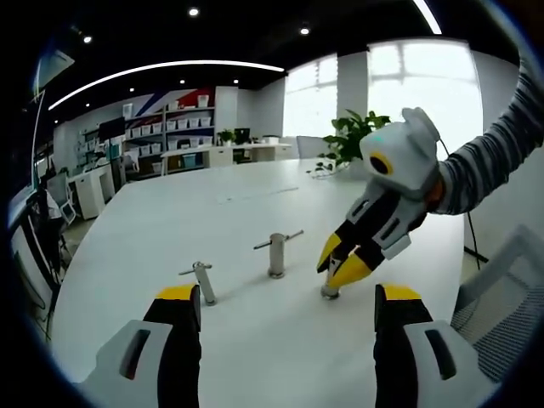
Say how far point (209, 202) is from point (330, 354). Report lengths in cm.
48.1

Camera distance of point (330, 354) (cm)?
13.6

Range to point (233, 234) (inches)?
13.9

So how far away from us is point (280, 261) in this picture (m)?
0.237

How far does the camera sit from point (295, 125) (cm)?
394.9

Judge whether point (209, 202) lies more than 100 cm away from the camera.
no

